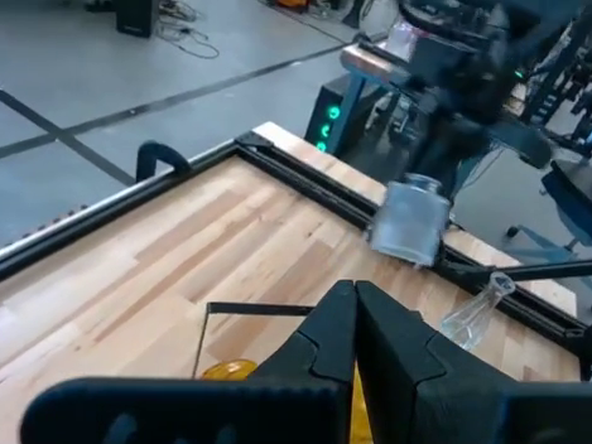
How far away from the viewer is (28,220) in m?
1.692

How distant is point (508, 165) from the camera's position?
11.004 ft

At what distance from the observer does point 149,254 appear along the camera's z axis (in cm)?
58.6

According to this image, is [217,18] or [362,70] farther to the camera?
[217,18]

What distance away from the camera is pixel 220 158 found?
0.798 metres

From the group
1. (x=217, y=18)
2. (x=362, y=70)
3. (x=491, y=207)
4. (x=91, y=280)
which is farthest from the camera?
(x=217, y=18)

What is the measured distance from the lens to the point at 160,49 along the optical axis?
11.005 ft

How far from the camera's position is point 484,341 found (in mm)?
633

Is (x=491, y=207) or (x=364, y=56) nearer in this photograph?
(x=364, y=56)

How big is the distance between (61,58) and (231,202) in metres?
2.712

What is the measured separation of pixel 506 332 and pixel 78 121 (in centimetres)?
236.2

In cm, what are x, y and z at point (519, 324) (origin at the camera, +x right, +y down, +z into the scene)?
(39.0, 18.0, 68.6)

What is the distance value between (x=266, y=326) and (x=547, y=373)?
0.452 meters

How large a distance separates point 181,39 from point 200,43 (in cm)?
16.0

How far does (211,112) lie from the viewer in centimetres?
281.3

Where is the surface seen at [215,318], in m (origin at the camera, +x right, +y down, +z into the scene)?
(-0.104, 0.126, 0.537)

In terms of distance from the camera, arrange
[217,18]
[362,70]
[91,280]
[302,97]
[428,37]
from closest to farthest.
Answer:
[428,37]
[91,280]
[362,70]
[302,97]
[217,18]

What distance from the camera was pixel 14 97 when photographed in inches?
90.75

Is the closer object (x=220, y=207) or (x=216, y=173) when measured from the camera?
(x=220, y=207)

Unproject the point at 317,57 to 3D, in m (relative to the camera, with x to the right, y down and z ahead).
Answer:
(0.235, -1.763, 4.387)

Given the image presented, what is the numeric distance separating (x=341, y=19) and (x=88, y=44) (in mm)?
3747

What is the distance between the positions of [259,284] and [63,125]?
2111 millimetres

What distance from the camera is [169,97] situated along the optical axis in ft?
9.225
